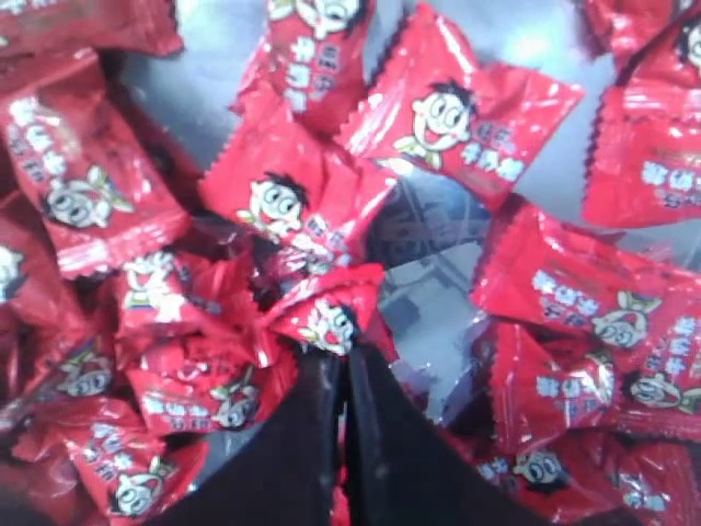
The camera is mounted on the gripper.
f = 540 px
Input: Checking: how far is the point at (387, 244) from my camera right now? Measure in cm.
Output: ~12.6 cm
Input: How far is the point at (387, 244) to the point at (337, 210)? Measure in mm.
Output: ~26 mm
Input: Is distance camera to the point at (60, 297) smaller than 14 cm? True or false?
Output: true
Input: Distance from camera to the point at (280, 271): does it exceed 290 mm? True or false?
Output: false
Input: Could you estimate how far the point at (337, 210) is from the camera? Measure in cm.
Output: ~10.4 cm
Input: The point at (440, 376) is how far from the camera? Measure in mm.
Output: ~140 mm
